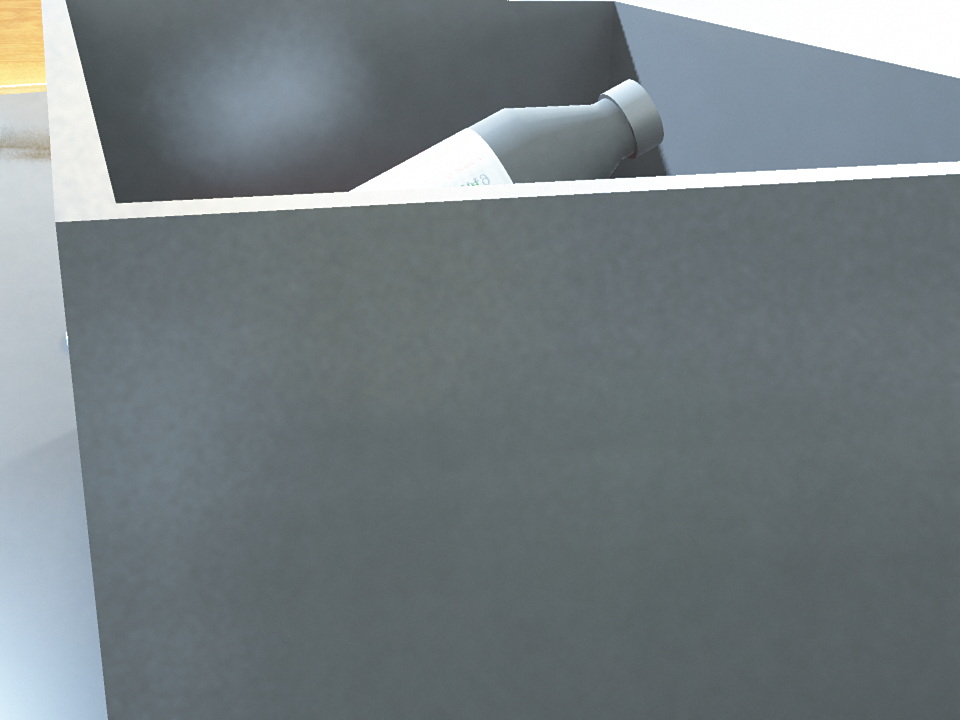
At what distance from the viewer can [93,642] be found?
1.461 feet

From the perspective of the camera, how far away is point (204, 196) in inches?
23.16

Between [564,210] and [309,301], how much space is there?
52 millimetres

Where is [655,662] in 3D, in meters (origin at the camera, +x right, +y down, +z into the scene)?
(0.042, 0.072, 0.274)

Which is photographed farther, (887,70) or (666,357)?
(887,70)

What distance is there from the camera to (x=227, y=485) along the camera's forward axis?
220 mm

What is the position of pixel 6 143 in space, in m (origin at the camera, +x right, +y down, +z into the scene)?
(-0.512, -0.234, 1.252)

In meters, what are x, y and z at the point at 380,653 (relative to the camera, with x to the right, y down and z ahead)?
(-0.021, 0.062, 0.246)

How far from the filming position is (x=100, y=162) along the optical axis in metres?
0.232

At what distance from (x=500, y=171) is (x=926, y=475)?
21.9 centimetres

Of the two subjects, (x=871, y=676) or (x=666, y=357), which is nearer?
(x=666, y=357)

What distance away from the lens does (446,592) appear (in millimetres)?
246

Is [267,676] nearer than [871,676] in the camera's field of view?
Yes

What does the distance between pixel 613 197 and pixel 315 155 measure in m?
0.398

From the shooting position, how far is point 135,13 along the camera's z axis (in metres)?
0.546

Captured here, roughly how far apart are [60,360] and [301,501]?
524 mm

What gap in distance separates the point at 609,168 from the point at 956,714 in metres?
0.247

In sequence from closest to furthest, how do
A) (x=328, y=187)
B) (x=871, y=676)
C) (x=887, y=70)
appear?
1. (x=871, y=676)
2. (x=887, y=70)
3. (x=328, y=187)

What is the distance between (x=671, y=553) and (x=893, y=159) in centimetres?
22.8

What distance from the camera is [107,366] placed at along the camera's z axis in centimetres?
20.3

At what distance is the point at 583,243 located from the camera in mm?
226

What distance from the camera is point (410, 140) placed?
2.014 feet

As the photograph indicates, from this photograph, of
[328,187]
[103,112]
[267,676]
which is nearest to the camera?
[267,676]
